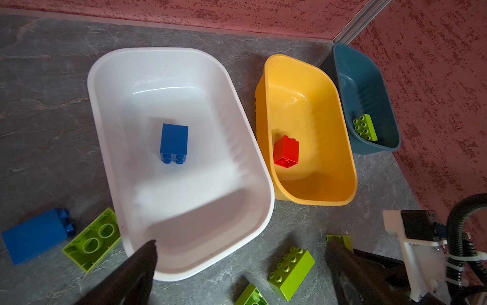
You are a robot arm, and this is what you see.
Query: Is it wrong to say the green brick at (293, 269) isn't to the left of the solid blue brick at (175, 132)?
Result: no
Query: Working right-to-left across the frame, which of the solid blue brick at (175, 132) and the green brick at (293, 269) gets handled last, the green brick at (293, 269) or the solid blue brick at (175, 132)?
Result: the solid blue brick
